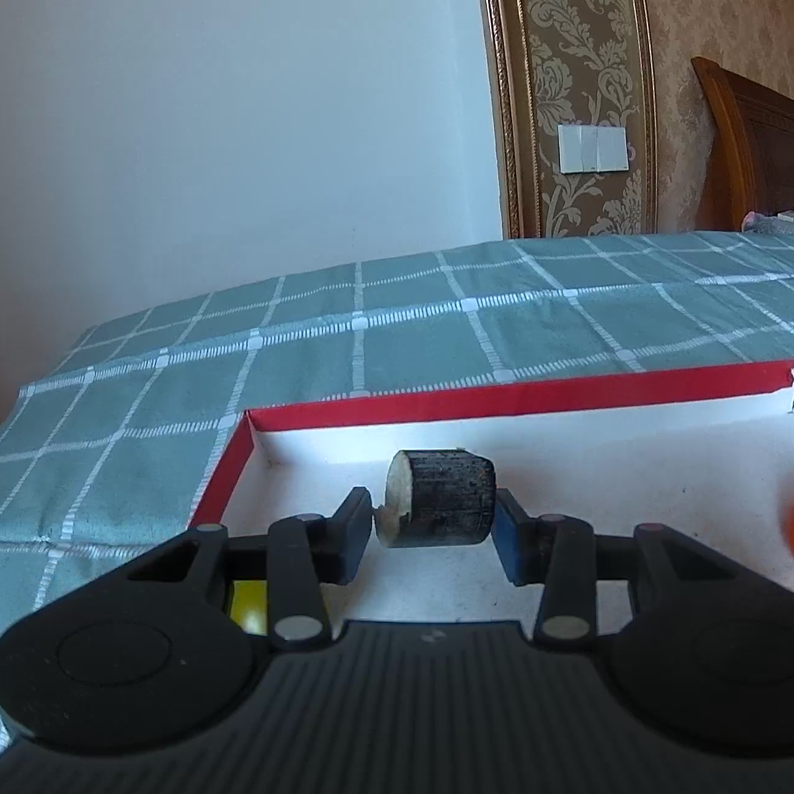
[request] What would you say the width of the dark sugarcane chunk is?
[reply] 3.5 cm
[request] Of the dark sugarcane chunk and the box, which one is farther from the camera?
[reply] the box
